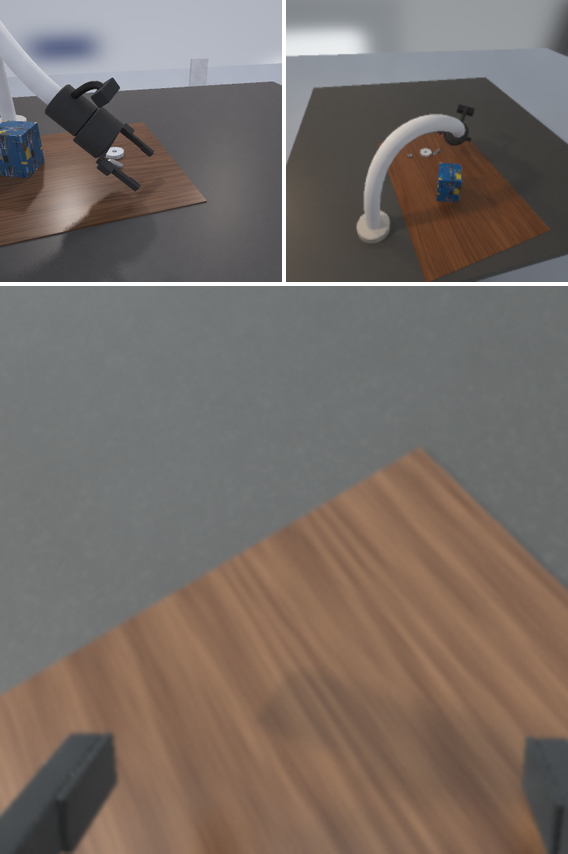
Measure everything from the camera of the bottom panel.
Q1. checking depth order, pixel 221,299 or pixel 290,568 nearer the camera?
A1. pixel 290,568

Q2. How far into the scene is pixel 72,340, counting from the camera? A rough figure will do.
A2. approx. 332 millimeters

Q3. Checking: how far is pixel 40,549 from my camera right now? A rough figure will do.
A3. approx. 262 millimeters

Q4. Estimate the distance between the camera and pixel 385,512. A rough figure will do.
A4. approx. 230 millimeters

Q5. pixel 564,566 or pixel 429,404 nearer to camera
A5. pixel 564,566

Q6. What's the straight distance from pixel 72,340 over to pixel 221,299? A rough figure will do.
A6. approx. 72 millimeters

Q7. dist pixel 290,568 to pixel 564,566? A rough figure will do.
A7. approx. 88 millimeters

